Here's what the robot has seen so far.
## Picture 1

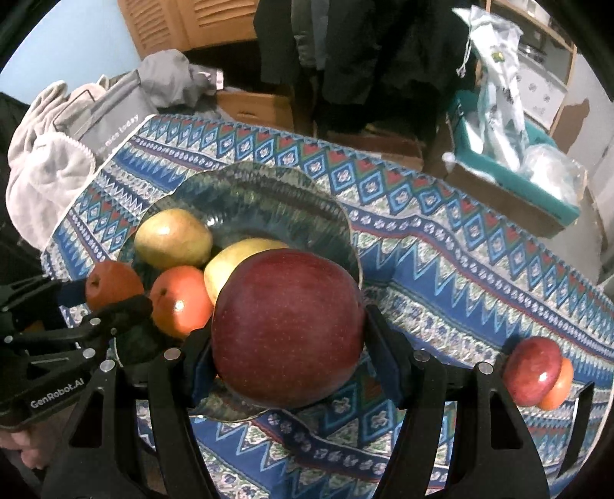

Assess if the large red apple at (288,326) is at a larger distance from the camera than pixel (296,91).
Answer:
Nope.
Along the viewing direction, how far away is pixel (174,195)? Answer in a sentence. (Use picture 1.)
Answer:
It's roughly 24.0 centimetres from the lens.
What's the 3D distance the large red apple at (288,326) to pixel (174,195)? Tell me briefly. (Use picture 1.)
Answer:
roughly 22.7 centimetres
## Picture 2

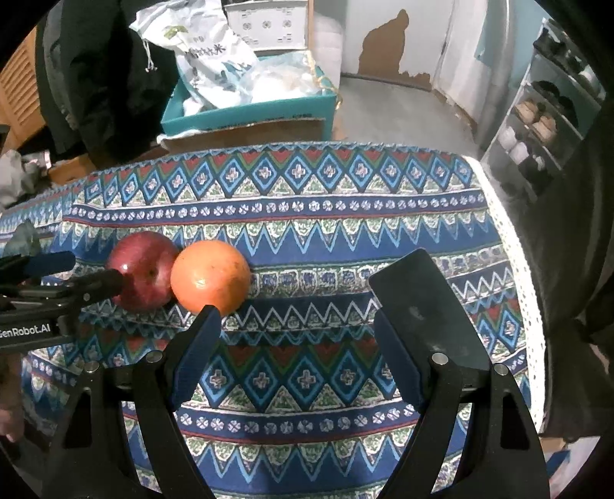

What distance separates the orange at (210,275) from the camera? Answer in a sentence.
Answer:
The depth is 16.0 centimetres.
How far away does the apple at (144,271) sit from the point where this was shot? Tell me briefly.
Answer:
Estimated at 15.4 centimetres.
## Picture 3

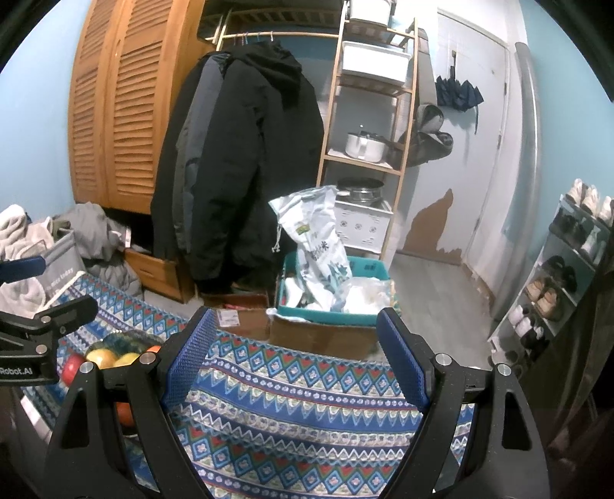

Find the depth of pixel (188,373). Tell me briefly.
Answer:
Around 7.7 centimetres.
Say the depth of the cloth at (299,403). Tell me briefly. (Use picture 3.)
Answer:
35.9 centimetres or so.
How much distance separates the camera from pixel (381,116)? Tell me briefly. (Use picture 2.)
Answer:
About 98.9 centimetres.
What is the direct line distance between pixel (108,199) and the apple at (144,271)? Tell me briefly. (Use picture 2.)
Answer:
17.7 centimetres
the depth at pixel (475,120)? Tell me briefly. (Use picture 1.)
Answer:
Looks like 34.0 centimetres.
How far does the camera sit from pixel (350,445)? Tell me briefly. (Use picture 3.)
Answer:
29.3 centimetres or so.
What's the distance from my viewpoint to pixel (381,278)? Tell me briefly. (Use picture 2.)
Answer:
Roughly 20.2 centimetres from the viewpoint.
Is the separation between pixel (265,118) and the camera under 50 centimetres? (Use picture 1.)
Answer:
Nope.
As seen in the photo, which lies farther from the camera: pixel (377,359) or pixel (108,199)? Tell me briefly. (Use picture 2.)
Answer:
Probably pixel (108,199).
